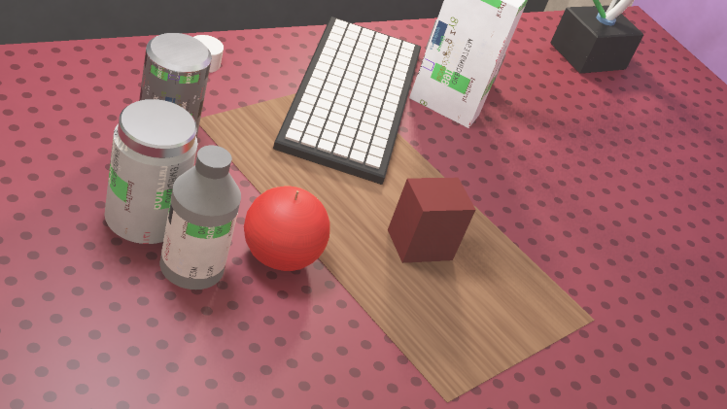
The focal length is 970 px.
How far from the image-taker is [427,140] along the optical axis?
1180 millimetres

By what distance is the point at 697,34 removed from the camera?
1524 mm

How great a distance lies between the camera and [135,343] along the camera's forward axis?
2.768 feet

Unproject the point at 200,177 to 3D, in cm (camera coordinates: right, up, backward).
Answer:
(-14.2, 2.4, -84.0)

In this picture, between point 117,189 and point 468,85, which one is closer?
point 117,189

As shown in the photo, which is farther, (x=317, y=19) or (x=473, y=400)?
(x=317, y=19)

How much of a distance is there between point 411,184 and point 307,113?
203 millimetres

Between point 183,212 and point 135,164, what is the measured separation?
0.209 ft

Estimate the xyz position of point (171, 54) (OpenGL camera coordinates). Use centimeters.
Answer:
(-19.2, 14.9, -96.3)

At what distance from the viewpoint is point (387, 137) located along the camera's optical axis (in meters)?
1.133

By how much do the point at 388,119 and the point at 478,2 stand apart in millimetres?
173

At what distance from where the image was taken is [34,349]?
81.2 cm

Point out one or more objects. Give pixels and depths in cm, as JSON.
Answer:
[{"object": "block", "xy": [431, 220], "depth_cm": 97.1}, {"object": "bottle", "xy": [200, 221], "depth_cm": 84.9}, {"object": "box", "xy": [467, 46], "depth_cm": 116.1}, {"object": "jar", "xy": [148, 167], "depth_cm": 86.2}]

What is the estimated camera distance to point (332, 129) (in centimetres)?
111.6

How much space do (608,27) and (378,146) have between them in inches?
18.32

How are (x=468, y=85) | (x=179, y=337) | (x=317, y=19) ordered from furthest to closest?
(x=317, y=19), (x=468, y=85), (x=179, y=337)

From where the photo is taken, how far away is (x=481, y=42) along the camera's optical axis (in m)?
1.151

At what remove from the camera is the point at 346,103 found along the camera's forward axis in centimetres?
116.2
